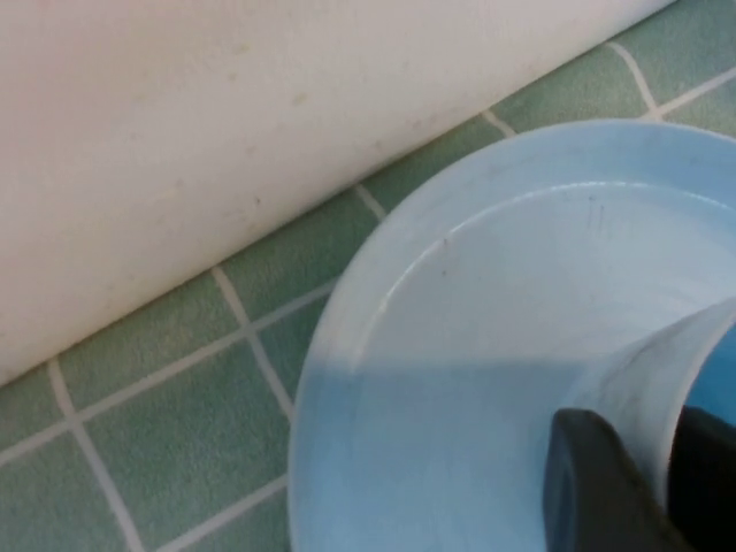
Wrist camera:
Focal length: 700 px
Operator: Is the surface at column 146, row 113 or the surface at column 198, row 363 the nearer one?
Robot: The surface at column 146, row 113.
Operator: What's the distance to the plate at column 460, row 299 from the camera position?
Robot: ~227 millimetres.
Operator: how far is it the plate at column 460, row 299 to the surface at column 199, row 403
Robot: ~90 millimetres.
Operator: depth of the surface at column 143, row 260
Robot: ~204 millimetres.
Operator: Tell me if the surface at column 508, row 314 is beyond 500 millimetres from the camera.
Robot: No.
